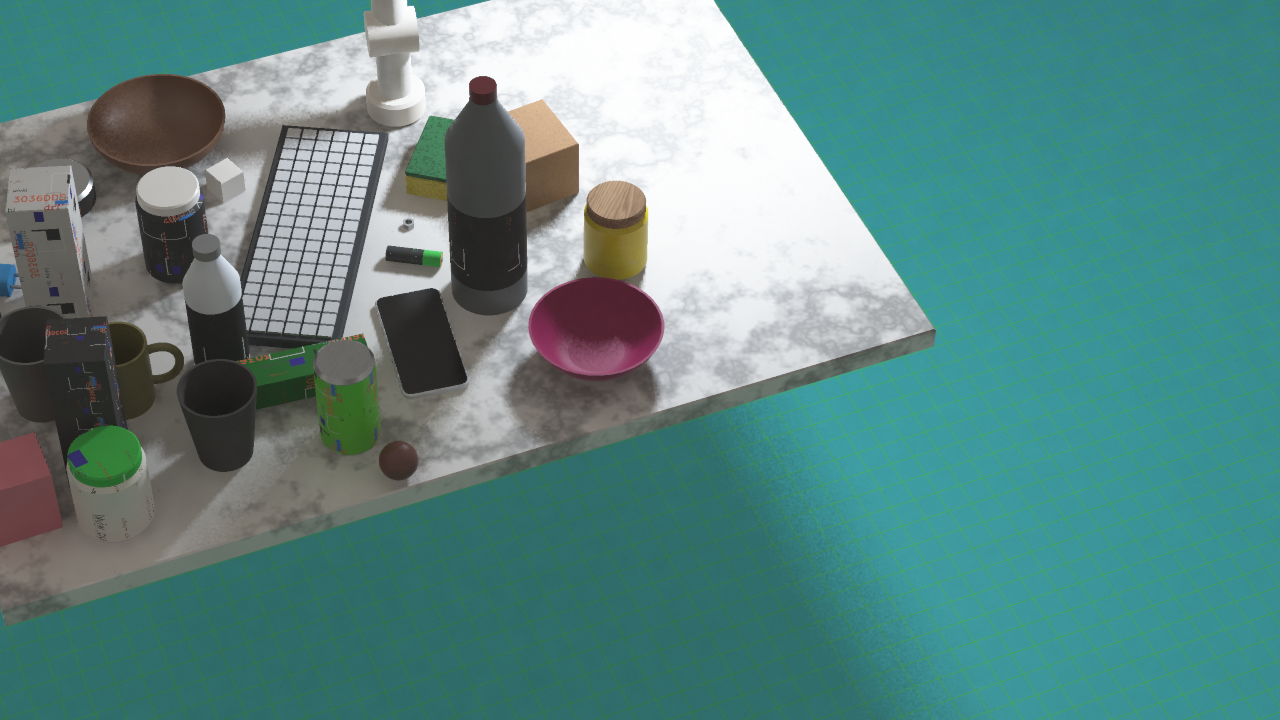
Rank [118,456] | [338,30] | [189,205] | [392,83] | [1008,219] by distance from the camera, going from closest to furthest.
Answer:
[118,456]
[189,205]
[392,83]
[1008,219]
[338,30]

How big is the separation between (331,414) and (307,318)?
7.97 inches

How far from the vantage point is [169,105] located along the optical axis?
3.313 meters

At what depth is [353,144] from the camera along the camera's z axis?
3.266 m

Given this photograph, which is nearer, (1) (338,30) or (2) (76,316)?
(2) (76,316)

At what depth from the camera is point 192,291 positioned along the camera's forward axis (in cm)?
292.1

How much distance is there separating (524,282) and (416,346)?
14.9cm

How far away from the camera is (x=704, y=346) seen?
10.076ft

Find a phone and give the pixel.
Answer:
[421,343]

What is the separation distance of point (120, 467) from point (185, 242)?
370 mm

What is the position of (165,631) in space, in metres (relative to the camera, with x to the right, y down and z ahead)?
(-0.677, 0.387, 3.858)

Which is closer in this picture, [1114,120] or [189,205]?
[189,205]

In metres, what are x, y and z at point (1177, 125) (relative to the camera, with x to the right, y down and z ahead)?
(0.920, -0.402, 4.629)

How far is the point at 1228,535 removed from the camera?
4012mm

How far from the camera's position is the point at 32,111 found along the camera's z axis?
460.4 cm

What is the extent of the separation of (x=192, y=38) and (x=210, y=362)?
1.950 m

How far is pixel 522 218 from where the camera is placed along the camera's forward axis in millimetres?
3023

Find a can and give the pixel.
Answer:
(347, 397)

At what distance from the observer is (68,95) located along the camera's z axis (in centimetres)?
463.3
